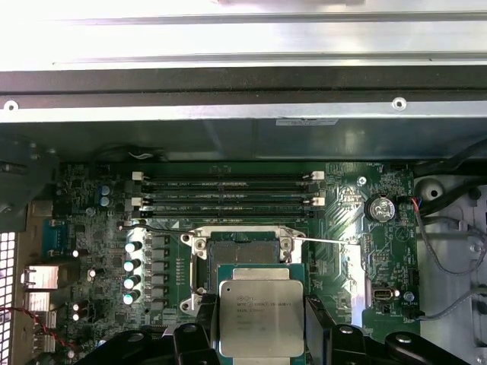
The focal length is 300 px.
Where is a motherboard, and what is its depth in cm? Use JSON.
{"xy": [149, 231], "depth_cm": 25.0}
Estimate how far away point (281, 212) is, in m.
0.248
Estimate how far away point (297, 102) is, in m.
0.105
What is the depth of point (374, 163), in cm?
25.3
